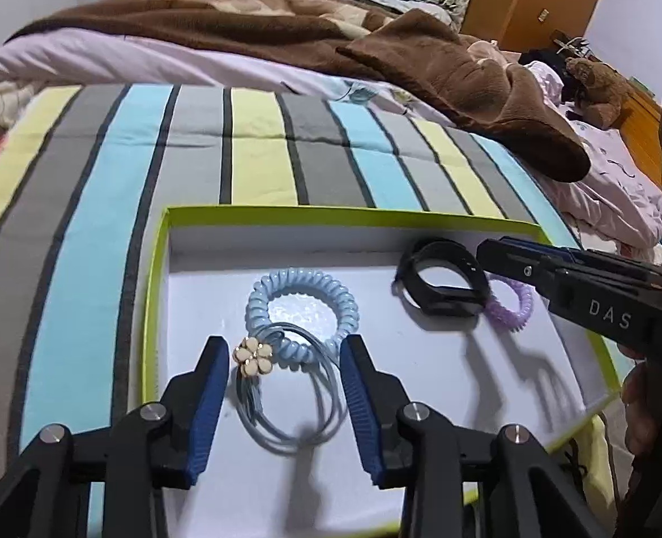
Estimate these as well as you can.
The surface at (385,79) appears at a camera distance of 535 millimetres.
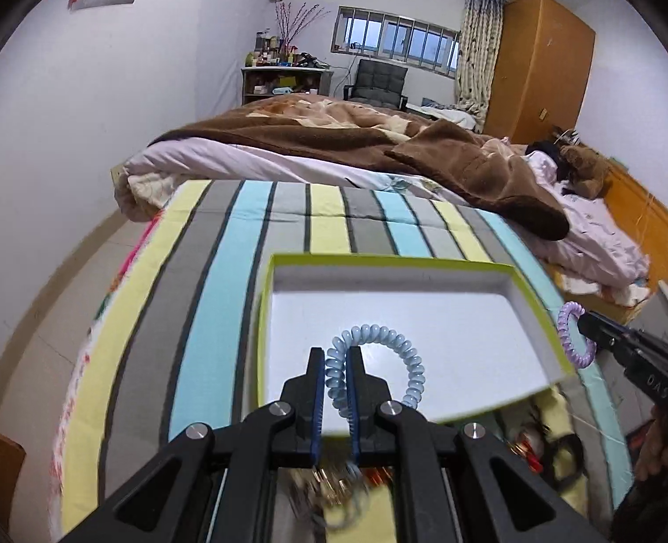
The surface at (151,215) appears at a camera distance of 526 millimetres.
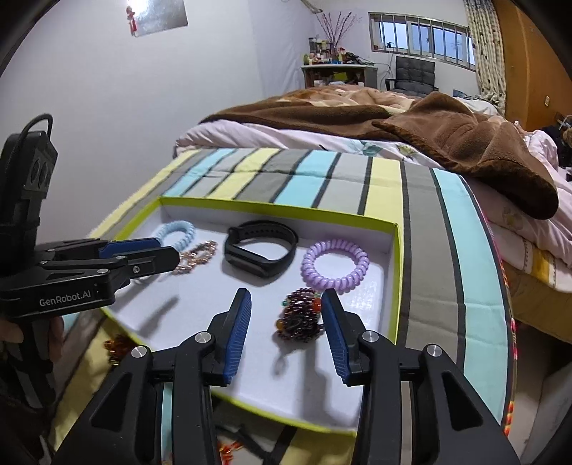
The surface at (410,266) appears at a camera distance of 166 millimetres.
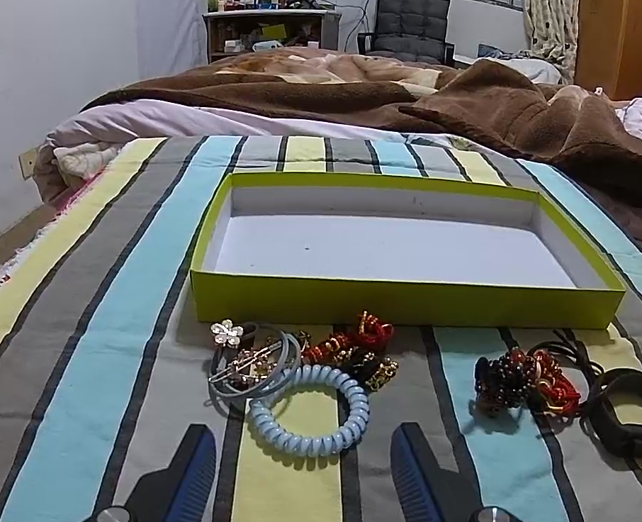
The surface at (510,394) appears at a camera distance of 188 millimetres.
